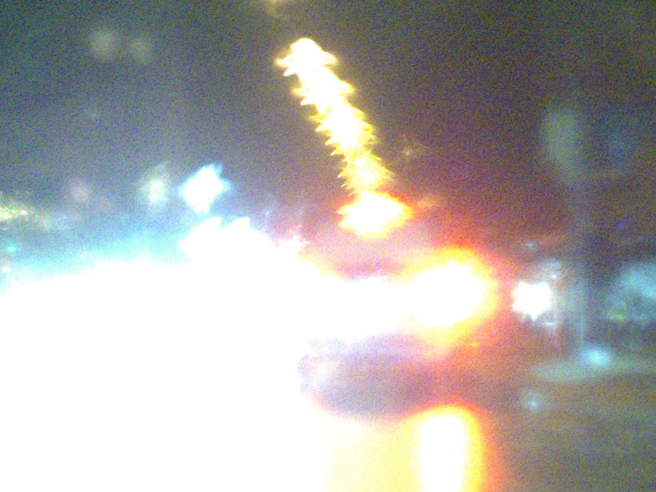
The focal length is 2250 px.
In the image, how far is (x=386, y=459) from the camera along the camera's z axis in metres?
23.5

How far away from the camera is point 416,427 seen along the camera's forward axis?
77.3 ft

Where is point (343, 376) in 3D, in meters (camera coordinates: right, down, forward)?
(0.16, 1.35, 23.53)

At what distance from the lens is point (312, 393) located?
2359 centimetres

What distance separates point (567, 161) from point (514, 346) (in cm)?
510

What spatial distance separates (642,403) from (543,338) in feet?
33.2

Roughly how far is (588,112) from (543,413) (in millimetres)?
6053

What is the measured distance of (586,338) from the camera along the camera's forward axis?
30321mm

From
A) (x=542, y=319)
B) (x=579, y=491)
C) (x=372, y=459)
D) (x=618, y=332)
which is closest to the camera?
(x=579, y=491)

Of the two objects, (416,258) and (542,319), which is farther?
(542,319)

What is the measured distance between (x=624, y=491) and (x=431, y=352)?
33.2ft

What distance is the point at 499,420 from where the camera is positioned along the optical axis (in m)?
30.8

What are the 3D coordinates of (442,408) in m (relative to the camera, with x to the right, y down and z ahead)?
(1.20, 1.69, 23.51)

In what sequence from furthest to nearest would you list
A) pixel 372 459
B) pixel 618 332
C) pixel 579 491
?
pixel 618 332 > pixel 372 459 > pixel 579 491

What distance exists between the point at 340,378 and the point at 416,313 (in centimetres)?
105

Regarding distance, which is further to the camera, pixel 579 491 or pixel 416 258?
pixel 416 258

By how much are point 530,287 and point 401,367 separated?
7.66 m

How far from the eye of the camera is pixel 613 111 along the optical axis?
26.5m

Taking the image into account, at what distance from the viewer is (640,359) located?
2661 cm

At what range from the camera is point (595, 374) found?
25.2 metres

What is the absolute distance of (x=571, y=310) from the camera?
30.1 m

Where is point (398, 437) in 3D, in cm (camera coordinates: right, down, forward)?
(74, 199, 2345)
